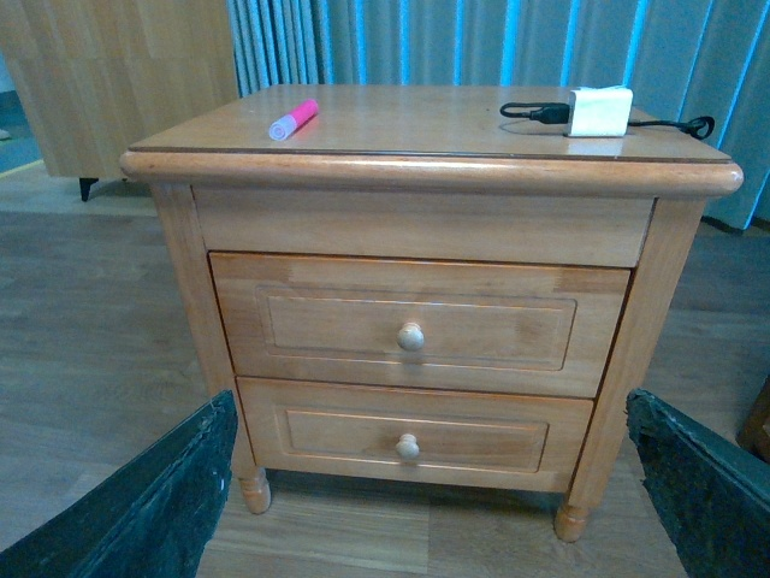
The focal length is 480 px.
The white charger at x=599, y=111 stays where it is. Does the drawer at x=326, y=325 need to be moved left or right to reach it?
right
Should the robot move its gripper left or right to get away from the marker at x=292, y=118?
right
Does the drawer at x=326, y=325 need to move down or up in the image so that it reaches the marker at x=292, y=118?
up
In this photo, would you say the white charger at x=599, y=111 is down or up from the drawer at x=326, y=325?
up
